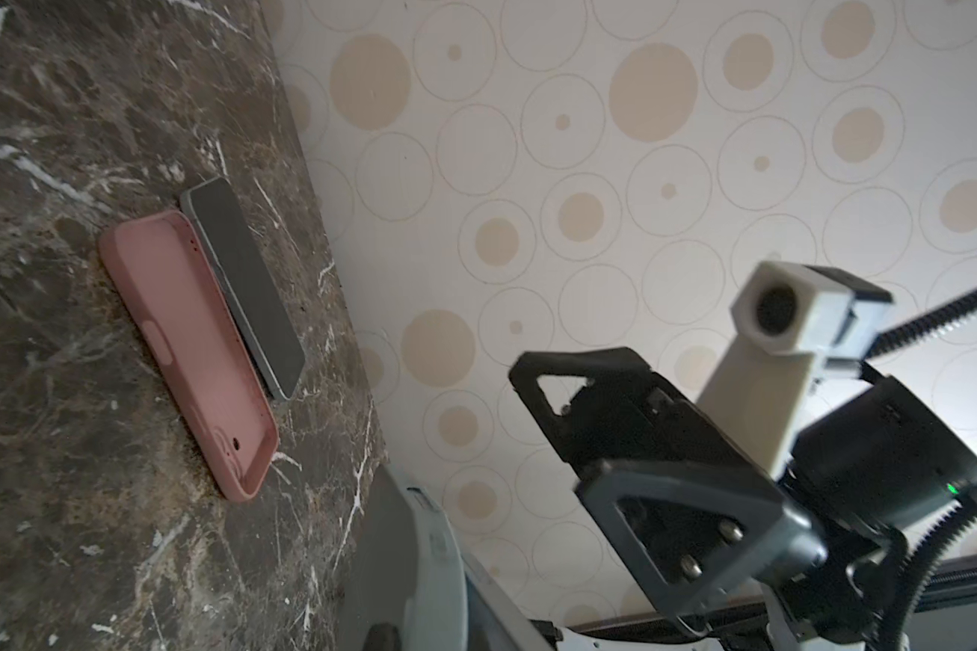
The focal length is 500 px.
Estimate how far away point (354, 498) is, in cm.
49.0
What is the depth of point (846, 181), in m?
0.62
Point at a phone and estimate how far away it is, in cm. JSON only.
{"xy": [211, 207], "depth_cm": 32.8}
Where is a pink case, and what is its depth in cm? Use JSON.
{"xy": [152, 254], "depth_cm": 25.6}
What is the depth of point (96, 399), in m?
0.21
